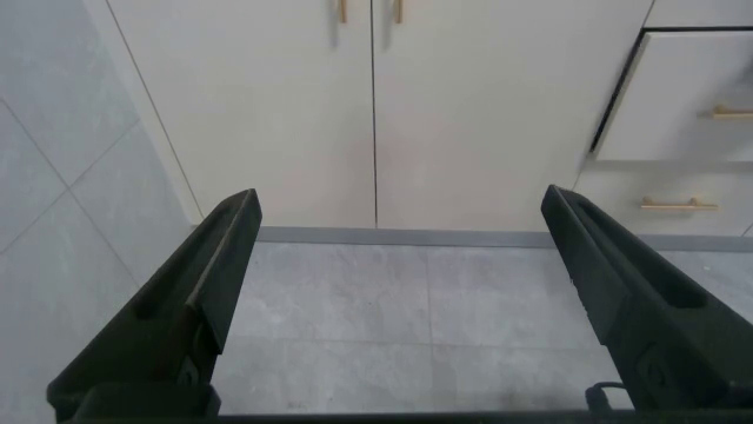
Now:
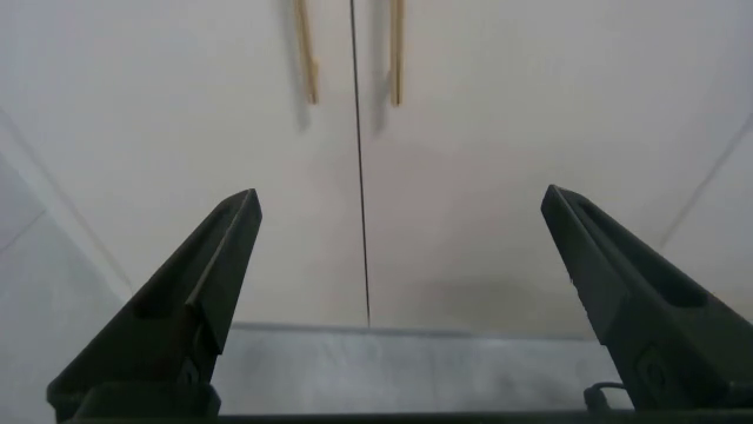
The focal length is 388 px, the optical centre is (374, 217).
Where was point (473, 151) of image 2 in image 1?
[448, 67]
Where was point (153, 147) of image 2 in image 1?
[235, 64]
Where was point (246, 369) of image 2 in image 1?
[279, 265]
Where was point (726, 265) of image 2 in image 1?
[637, 166]
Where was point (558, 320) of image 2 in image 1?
[520, 220]
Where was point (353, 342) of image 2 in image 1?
[362, 248]
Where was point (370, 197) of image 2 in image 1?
[378, 104]
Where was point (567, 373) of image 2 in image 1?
[530, 269]
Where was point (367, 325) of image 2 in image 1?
[376, 227]
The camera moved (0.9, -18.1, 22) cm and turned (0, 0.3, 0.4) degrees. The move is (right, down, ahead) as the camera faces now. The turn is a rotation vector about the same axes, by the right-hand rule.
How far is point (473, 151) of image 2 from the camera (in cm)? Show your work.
In image 1: (448, 67)
Lens distortion: small
Corrected for the turn = (448, 67) rotated by (0, -0.3, -0.4) degrees = (445, 67)
Shift in y = 67 - 151 = -84 px
Pixels from centre = 67 - 217 = -150 px
Depth = (focal length * move down - pixels from centre * move ahead) / shift = (388 * (-18.1) - (-150) * 22) / (-84) = (-7022.8 - (-3300)) / (-84) = -3722.8 / (-84) = 44.3 cm
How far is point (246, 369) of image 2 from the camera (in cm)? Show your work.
In image 1: (279, 265)
Lens distortion: small
Corrected for the turn = (279, 265) rotated by (0, -0.3, -0.4) degrees = (277, 266)
Shift in y = 266 - 369 = -103 px
Pixels from centre = 266 - 217 = 49 px
Depth = (focal length * move down - pixels from centre * move ahead) / shift = (388 * (-18.1) - 49 * 22) / (-103) = (-7022.8 - 1078) / (-103) = -8100.8 / (-103) = 78.6 cm
